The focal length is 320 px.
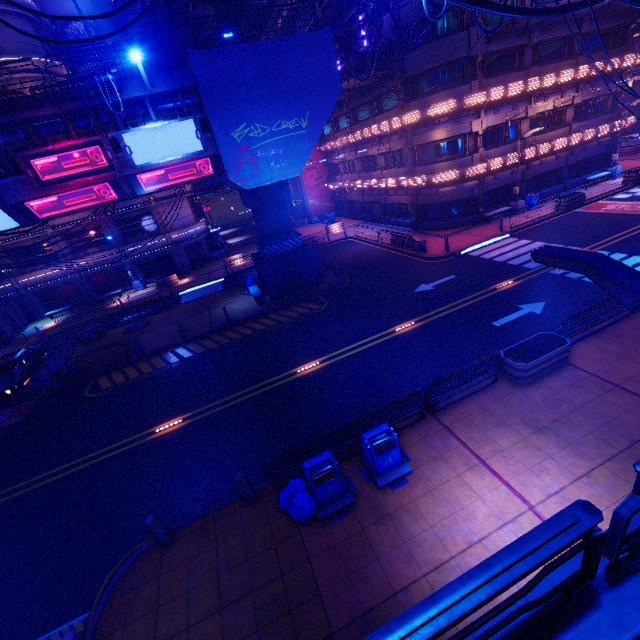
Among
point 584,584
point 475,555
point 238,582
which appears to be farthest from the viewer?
point 238,582

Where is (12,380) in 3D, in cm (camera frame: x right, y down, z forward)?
(-1793, 353, 1866)

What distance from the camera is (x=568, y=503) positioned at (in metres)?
7.08

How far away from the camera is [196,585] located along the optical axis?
7391mm

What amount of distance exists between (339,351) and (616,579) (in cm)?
1282

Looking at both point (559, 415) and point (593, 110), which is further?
point (593, 110)

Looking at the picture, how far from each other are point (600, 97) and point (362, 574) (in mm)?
39534

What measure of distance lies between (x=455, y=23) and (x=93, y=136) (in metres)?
24.1

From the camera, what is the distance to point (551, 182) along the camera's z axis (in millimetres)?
28844

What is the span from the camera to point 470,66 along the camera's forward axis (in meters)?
22.8

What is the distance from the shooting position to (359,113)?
33156mm

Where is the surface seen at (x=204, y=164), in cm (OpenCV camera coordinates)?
(-610, -821, 1689)

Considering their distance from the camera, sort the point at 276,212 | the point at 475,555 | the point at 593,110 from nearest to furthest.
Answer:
1. the point at 475,555
2. the point at 276,212
3. the point at 593,110

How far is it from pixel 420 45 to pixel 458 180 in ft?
32.0

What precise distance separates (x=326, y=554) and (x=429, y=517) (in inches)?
99.8

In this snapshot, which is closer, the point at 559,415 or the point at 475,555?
the point at 475,555

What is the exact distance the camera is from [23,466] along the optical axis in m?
13.0

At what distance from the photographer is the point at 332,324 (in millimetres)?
17625

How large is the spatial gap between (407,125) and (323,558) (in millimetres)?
28986

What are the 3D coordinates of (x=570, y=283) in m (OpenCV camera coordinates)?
(12.18, -1.78, 15.56)

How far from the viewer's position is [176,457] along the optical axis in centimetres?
1145

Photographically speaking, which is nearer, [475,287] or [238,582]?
[238,582]

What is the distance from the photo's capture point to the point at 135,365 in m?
18.9
